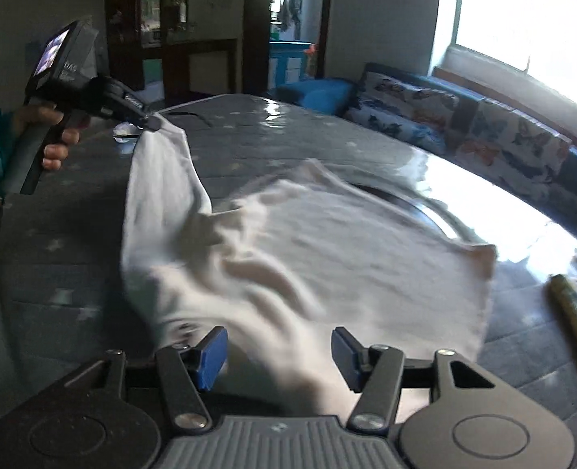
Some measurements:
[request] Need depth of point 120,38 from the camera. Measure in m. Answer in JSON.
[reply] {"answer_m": 2.77}
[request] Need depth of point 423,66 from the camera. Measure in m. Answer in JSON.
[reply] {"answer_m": 1.59}
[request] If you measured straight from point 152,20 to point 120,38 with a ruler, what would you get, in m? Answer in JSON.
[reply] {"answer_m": 0.55}
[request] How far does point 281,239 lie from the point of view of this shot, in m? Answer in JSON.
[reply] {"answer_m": 0.29}
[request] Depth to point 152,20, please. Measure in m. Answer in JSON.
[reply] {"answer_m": 2.60}
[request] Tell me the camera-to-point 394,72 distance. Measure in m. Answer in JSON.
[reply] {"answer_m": 1.64}
